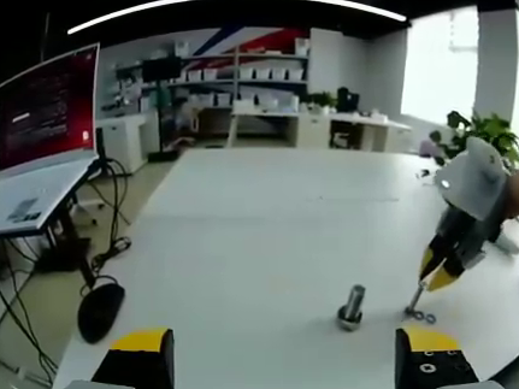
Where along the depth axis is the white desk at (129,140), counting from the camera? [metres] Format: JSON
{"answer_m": 2.845}
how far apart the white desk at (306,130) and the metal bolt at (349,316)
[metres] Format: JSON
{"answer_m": 3.000}
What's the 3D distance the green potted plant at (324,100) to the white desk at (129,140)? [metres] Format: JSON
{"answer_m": 2.711}
